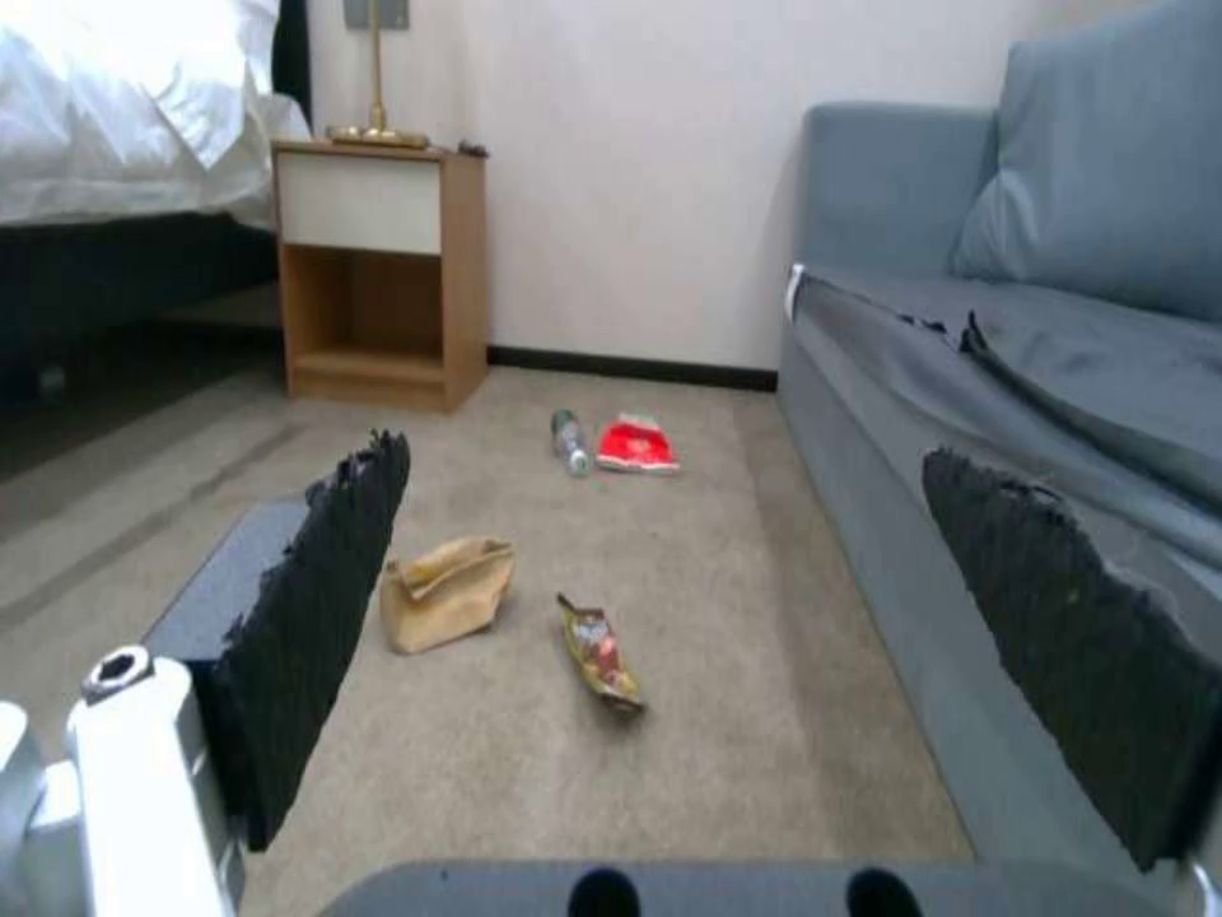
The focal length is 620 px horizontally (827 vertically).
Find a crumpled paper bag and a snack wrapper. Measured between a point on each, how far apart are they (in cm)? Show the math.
Crumpled paper bag: pixel (449, 591), depth ≈ 78.2 cm
Snack wrapper: pixel (597, 648), depth ≈ 74.9 cm
Difference across the image ≈ 19.4 cm
Depth difference = 78.2 − 74.9 = 3.3 cm
Distance = √(difference across the image² + depth difference²) = √(19.4² + 3.3²) = 19.7 cm
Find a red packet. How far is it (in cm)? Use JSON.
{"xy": [637, 445], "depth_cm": 124.7}
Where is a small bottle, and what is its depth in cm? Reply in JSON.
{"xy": [568, 442], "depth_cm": 123.0}
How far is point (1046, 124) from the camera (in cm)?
122.6
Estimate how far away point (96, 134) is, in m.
0.958
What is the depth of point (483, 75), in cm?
165.8
